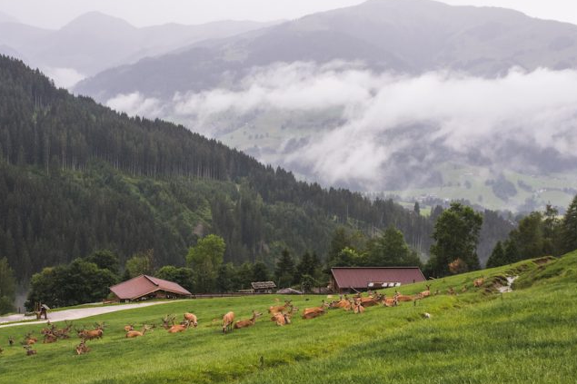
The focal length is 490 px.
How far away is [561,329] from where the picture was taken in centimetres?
1832

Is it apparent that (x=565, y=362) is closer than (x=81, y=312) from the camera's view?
Yes

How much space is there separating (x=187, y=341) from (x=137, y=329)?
52.5ft

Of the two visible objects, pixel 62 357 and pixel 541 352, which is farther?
pixel 62 357

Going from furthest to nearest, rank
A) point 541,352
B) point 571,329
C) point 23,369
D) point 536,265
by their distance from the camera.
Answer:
1. point 536,265
2. point 23,369
3. point 571,329
4. point 541,352

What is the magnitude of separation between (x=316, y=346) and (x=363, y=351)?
148 inches

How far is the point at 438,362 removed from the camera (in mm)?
15489

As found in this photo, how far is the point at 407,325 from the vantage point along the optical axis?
2501 cm

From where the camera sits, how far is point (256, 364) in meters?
20.3

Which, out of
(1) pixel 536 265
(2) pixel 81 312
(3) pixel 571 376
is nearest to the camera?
(3) pixel 571 376

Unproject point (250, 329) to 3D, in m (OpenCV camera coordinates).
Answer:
(-2.64, 9.44, 33.58)

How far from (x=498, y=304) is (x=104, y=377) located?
1990cm

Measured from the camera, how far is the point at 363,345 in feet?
67.1

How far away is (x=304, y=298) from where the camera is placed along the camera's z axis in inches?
2758

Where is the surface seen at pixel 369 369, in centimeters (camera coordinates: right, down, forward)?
(260, 572, 1589)

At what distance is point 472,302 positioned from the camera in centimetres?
3546

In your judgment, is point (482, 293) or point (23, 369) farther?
point (482, 293)

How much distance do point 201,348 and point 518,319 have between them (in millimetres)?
16514

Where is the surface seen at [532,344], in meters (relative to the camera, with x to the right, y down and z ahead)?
(8.10, 5.09, 16.52)

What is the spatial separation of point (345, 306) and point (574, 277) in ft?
56.7

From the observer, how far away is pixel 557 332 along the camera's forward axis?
17728 millimetres

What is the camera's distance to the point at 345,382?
47.2 ft

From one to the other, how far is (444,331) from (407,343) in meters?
2.29
